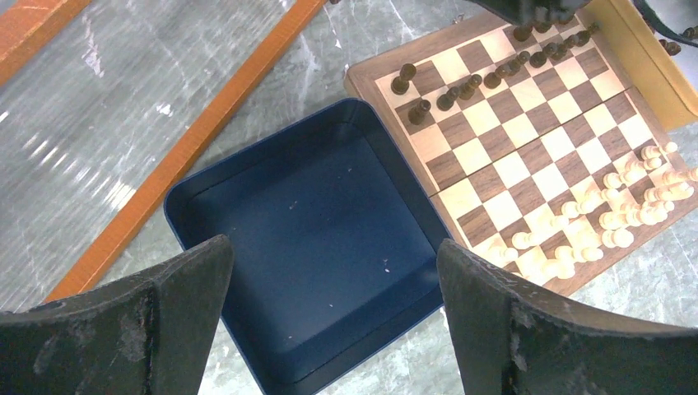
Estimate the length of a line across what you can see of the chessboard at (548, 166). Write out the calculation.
True size ≈ 28.8 cm
Opposite edges: (452, 25), (615, 263)
Size in the image = √((615 - 452)² + (263 - 25)²) = 288 px
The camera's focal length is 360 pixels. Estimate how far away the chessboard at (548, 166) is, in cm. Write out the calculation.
Depth = focal length · true size / size in the image = 360 · 28.8 / 288 = 36.0 cm
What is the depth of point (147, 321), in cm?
8.6
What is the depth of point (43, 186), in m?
0.300
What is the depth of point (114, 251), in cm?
27.8
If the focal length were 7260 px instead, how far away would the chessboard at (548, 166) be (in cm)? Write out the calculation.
Depth = focal length · true size / size in the image = 7260 · 28.8 / 288 = 726.0 cm
